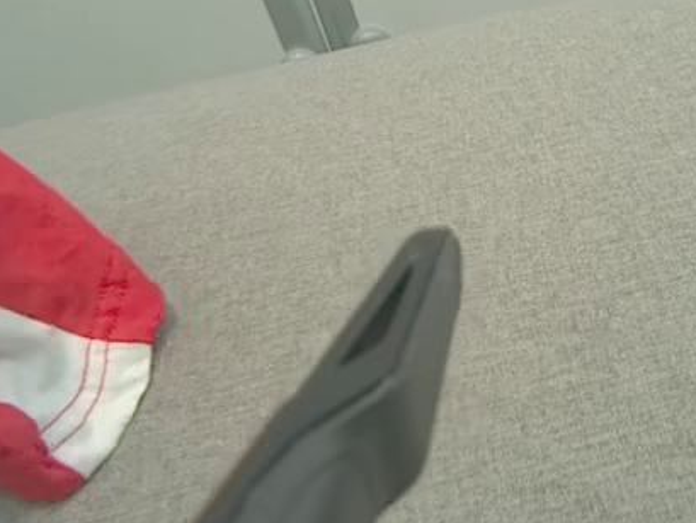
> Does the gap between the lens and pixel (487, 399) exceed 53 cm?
No.
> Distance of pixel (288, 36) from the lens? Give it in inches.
30.0 in.
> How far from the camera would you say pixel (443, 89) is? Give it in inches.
14.9 in.
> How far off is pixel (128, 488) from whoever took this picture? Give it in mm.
253 mm.
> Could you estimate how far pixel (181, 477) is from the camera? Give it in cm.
24.9 cm.
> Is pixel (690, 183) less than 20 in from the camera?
Yes.
